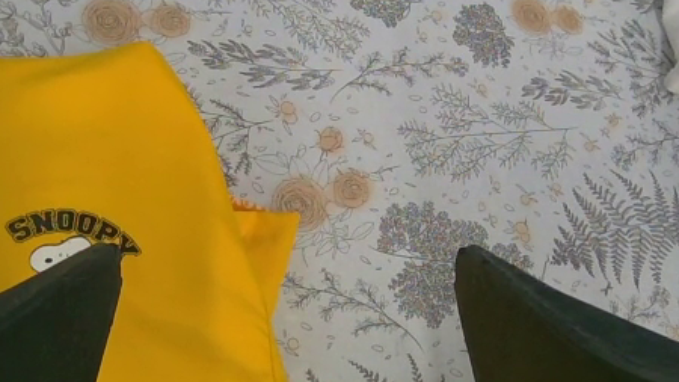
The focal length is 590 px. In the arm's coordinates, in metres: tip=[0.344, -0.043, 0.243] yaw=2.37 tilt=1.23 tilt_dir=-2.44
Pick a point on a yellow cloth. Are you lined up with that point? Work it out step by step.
Yellow cloth: pixel (163, 325)
Going straight down, the gripper lands at: (200, 321)
Offset right in the image ≈ -0.018 m
Offset up in the image ≈ -0.003 m
Image right, in the arm's axes = (cos(yaw), sin(yaw)) = (cos(2.37), sin(2.37)) = (-0.717, 0.697)
Image up, in the arm's axes = (-sin(yaw), cos(yaw)) = (-0.697, -0.717)
Move = offset right × image right + offset up × image up = -0.018 × (-0.717, 0.697) + (-0.003) × (-0.697, -0.717) = (0.015, -0.010) m
New position = tip + move = (0.344, -0.043) + (0.015, -0.010) = (0.359, -0.053) m
Distance to move = √(0.015² + (-0.010)²) = 0.018 m
Lined up (within 0.02 m)? 0.018 < 0.02, so yes
